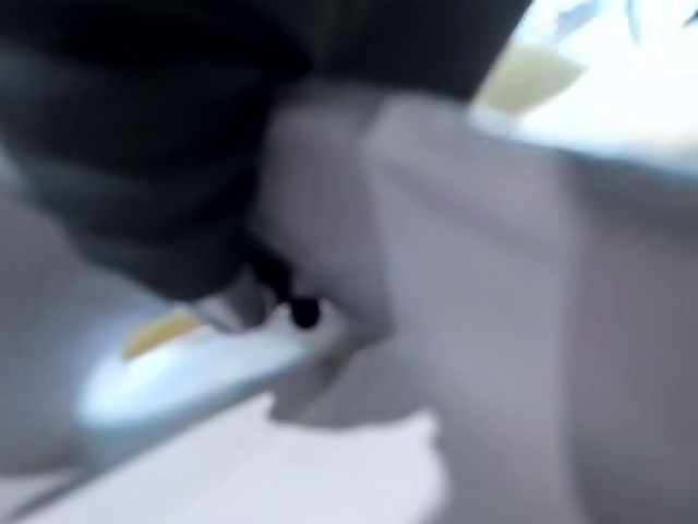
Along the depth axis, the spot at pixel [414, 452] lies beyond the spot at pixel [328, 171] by 2.7 cm.
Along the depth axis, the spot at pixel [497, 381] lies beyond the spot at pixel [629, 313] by 2.2 cm.
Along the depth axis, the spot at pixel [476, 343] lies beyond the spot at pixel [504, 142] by 2.1 cm.
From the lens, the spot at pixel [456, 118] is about 6.8 cm away.
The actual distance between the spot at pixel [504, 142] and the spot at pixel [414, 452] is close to 8.5 cm.
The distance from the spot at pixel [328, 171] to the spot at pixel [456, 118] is 2.7 cm.
